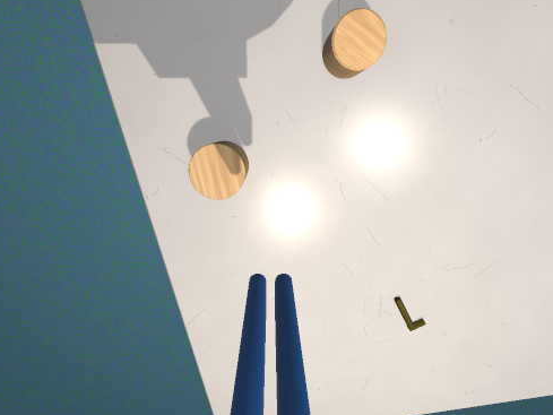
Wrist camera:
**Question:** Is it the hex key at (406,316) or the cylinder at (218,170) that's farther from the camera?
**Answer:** Between the hex key at (406,316) and the cylinder at (218,170), the object deeper in the scene is the hex key.

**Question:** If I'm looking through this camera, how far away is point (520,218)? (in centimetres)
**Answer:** Seen from the camera, point (520,218) lies at a depth of 25.7 centimetres.

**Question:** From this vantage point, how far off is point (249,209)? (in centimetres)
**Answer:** The distance between the lens and point (249,209) is 24.5 centimetres.

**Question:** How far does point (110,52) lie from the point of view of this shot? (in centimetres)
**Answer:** From where the picture was taken, point (110,52) is about 20.6 centimetres away.

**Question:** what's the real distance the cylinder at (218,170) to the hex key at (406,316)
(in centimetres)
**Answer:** The 3D distance between the cylinder at (218,170) and the hex key at (406,316) comes to 24.1 centimetres.

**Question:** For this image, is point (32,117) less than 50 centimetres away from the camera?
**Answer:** No

